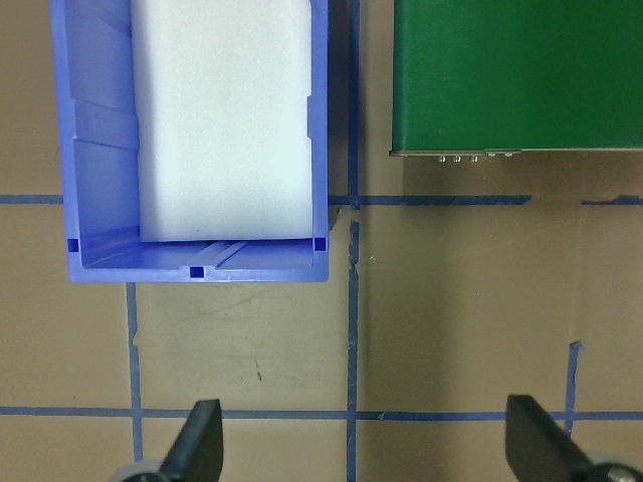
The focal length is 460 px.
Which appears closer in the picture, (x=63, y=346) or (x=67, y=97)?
(x=67, y=97)

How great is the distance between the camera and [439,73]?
39.9 cm

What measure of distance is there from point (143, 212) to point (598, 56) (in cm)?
43.4

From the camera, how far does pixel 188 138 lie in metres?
0.45

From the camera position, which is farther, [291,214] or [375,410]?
[375,410]

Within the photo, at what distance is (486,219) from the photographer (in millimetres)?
482

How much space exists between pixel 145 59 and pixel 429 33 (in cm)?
26.2

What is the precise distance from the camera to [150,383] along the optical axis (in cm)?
51.6

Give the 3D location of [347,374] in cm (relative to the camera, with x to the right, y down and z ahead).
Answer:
(2.4, 14.5, 50.8)

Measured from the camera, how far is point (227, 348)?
1.669 ft

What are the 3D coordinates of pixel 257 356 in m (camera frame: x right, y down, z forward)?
(-0.074, 0.126, 0.509)

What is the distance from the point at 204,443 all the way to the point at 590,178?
0.48 meters

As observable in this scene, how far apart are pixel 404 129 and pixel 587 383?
1.127 ft

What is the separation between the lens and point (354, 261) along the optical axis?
1.615 feet

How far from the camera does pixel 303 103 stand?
44.1cm

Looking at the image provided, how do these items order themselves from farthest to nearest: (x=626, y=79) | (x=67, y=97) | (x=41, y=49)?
(x=41, y=49)
(x=626, y=79)
(x=67, y=97)

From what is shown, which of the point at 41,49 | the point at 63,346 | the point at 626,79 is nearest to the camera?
the point at 626,79

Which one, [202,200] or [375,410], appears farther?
[375,410]

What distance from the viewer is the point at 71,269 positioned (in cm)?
35.6

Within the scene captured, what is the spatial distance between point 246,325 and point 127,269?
0.582 feet

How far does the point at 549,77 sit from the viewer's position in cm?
39.7

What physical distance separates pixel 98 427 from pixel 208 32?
441mm

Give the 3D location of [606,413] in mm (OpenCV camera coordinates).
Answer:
(306, 187, 505)
